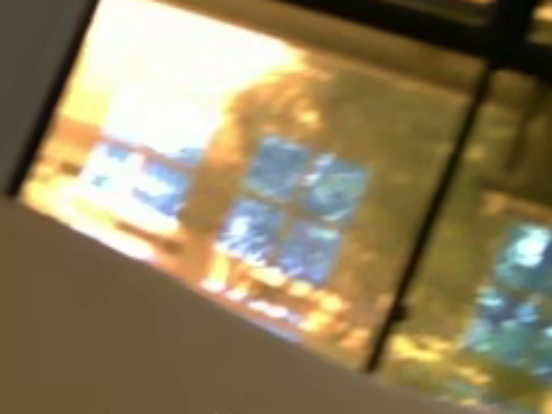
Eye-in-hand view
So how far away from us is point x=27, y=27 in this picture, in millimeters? Around 2326 millimeters.
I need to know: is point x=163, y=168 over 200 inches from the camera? No.
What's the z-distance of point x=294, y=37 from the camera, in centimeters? Around 229.0 centimeters.
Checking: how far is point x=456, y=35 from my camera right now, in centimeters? Around 221.8 centimeters.
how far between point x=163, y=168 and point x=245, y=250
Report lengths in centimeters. Around 34.8 centimeters.
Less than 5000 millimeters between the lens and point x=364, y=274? Yes.
